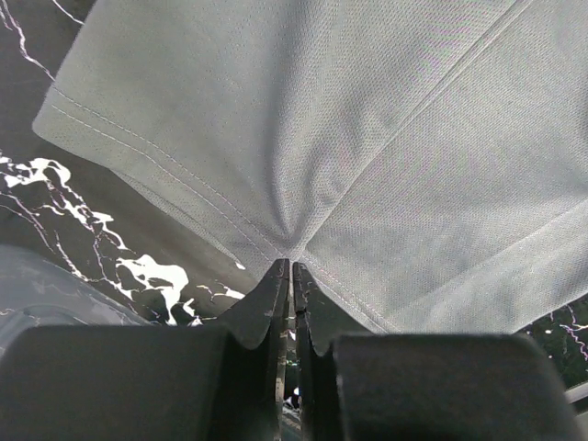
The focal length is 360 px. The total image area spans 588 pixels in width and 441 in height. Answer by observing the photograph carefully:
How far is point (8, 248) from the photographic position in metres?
0.190

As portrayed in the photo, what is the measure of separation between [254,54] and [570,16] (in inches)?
5.43

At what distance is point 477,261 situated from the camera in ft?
0.717

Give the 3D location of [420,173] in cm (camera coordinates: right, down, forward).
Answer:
(6.5, -2.6, 18.6)

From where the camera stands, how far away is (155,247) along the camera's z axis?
0.197m

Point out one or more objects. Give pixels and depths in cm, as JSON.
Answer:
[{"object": "grey cloth", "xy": [367, 138], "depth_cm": 17.2}]

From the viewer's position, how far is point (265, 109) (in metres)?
0.164

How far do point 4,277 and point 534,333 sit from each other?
1.120 feet

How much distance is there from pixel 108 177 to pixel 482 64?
18.5 centimetres

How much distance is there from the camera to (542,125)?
17.8cm

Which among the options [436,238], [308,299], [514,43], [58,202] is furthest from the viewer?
[436,238]

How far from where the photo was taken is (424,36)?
15.4cm

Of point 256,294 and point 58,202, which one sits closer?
point 256,294

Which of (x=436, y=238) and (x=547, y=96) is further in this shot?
(x=436, y=238)

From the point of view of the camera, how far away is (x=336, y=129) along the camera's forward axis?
0.168 metres

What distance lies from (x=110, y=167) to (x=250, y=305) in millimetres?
118

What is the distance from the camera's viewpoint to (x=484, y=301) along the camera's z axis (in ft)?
0.772

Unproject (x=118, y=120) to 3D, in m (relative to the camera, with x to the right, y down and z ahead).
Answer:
(-0.080, -0.047, 0.161)
